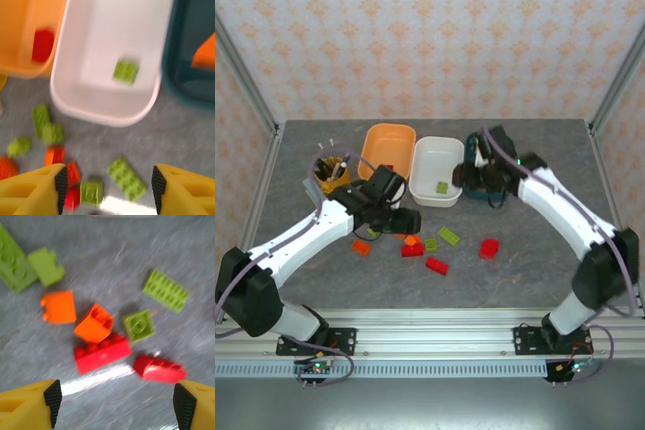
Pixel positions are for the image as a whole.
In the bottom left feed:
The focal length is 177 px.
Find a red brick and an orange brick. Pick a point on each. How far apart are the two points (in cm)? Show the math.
Red brick: at (101, 351), depth ≈ 19.4 cm
Orange brick: at (92, 324), depth ≈ 19.1 cm
Difference in the image plane ≈ 3.2 cm
Depth difference = 19.4 - 19.1 = 0.3 cm
Straight-line distance = √(difference in the image plane² + depth difference²) = √(3.2² + 0.3²) = 3.2 cm
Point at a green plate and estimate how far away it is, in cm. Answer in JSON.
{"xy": [165, 290], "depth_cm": 23.1}
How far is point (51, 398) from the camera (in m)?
0.081
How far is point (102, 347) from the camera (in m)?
0.198
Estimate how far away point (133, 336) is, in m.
0.218
